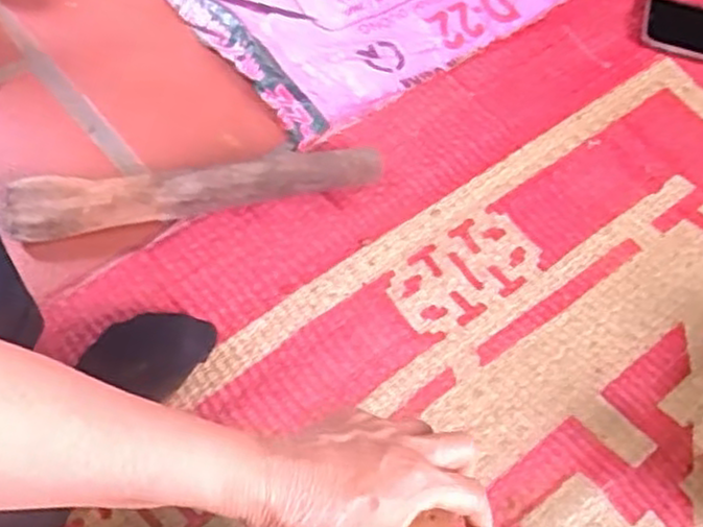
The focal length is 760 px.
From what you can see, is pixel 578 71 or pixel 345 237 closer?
pixel 345 237

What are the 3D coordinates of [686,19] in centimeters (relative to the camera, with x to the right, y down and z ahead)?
(36.3, -26.4, 82.5)

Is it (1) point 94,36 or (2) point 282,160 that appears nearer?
(2) point 282,160

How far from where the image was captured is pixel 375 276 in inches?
26.37

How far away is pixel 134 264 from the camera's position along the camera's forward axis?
2.212 feet

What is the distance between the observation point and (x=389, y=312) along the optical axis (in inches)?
25.89

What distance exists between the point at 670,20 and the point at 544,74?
0.534 feet

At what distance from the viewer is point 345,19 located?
82.4cm

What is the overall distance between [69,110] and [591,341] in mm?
542

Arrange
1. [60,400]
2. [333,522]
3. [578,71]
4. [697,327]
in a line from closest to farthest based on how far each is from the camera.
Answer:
[60,400] < [333,522] < [697,327] < [578,71]

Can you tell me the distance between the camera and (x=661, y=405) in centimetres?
62.2

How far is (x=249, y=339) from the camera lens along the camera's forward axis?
0.643m

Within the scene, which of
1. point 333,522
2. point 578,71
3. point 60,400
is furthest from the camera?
point 578,71

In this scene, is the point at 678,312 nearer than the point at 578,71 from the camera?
Yes

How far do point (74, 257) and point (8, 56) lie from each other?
0.255 metres

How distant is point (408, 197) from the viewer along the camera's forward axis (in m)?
0.718

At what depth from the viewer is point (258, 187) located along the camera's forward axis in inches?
26.95

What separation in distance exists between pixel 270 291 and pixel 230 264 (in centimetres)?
4.5

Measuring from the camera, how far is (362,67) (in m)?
0.792

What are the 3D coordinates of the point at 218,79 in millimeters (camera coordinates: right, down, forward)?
(-133, -185, 779)

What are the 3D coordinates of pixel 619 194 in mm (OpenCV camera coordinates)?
(255, -65, 720)

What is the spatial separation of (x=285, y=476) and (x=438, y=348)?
0.972ft

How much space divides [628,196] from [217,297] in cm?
39.5
